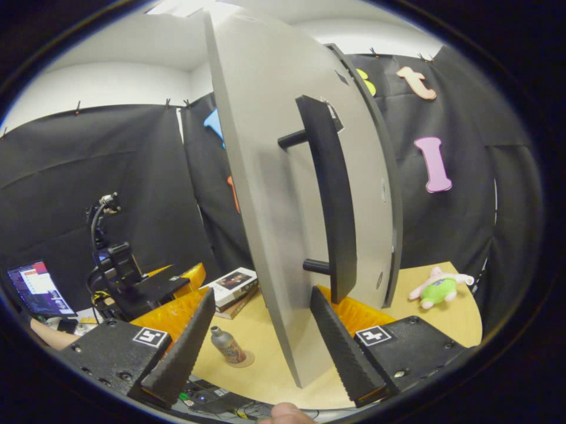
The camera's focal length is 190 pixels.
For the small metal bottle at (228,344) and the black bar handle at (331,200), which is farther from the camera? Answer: the small metal bottle
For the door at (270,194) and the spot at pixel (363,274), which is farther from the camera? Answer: the spot at pixel (363,274)
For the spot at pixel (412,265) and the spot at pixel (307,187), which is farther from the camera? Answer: the spot at pixel (412,265)
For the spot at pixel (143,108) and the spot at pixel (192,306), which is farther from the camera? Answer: the spot at pixel (143,108)
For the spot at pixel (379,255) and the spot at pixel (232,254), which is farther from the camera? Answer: the spot at pixel (232,254)
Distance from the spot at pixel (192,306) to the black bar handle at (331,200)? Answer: 11.6 centimeters
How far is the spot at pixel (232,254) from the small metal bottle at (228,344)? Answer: 67.3 centimeters
